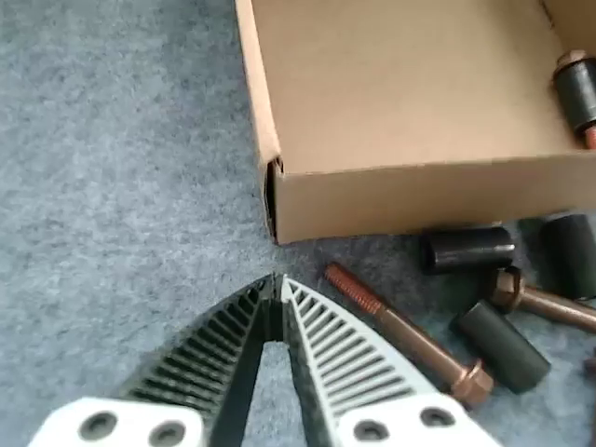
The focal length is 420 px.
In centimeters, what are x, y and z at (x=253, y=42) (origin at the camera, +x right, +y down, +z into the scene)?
(-1.5, -6.2, 14.4)

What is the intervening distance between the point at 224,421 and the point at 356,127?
159mm

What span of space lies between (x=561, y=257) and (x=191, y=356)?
15.8cm

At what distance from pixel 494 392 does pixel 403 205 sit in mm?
81

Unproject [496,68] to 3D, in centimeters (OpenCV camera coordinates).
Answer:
(10.7, -8.3, 22.6)

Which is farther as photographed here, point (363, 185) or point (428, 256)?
point (428, 256)

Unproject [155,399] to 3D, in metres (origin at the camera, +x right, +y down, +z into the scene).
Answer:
(-0.027, 0.034, 0.081)

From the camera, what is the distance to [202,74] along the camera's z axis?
8.90 inches

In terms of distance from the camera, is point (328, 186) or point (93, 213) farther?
point (93, 213)

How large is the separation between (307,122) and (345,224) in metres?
0.066

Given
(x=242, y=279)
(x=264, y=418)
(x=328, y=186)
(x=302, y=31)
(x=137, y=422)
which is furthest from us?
(x=302, y=31)

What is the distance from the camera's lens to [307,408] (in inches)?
3.63

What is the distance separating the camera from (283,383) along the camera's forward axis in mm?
162

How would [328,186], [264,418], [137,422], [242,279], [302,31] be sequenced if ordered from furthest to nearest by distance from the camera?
[302,31]
[242,279]
[264,418]
[328,186]
[137,422]

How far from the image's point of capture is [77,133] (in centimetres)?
20.9

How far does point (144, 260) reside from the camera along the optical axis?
0.182m

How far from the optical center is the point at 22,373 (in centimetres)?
16.1

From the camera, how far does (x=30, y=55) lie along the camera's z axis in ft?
0.755

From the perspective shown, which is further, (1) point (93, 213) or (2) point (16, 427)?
(1) point (93, 213)

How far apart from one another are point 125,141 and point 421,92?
0.152 metres

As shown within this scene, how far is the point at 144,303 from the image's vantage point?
0.174 m

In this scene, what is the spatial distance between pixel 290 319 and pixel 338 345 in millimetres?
20

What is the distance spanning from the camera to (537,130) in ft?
0.684
